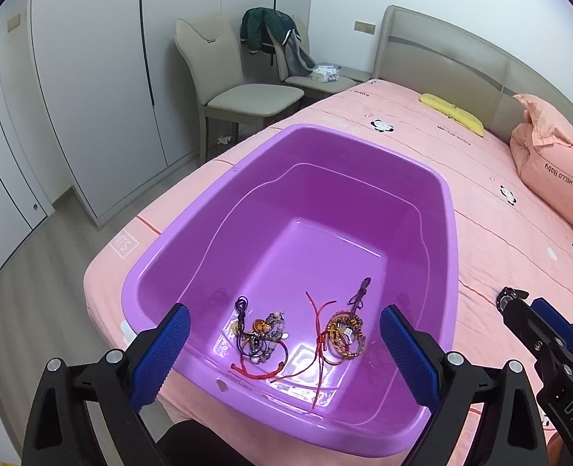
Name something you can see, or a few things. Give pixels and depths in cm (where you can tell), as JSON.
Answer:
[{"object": "purple tub", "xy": [327, 207], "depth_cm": 43.1}, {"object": "dark jacket", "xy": [270, 23]}, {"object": "pink bed", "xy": [497, 226], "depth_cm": 52.7}, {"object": "watch", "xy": [506, 299]}]

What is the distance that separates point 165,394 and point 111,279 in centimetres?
23.6

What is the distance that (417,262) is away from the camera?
0.286 meters

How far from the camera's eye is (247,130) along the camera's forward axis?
1.546 m

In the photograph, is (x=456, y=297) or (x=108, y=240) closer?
(x=456, y=297)

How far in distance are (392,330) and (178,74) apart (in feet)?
4.535

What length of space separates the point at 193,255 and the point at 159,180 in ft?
4.227

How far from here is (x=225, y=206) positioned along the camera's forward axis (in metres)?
0.256

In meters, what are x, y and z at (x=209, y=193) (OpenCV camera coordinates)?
(-0.076, -0.039, 0.231)

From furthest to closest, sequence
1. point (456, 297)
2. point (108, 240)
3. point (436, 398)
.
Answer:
point (108, 240), point (456, 297), point (436, 398)

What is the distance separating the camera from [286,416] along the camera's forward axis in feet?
0.367

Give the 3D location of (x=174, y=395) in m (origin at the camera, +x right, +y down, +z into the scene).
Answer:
(-0.150, 0.215, 0.249)

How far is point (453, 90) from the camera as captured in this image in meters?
1.161

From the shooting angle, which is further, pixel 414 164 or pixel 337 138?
pixel 337 138

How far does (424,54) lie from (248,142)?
1.480 m

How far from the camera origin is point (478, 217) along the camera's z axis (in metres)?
0.545

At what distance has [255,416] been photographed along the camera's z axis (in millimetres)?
112

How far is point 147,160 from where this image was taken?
1141mm
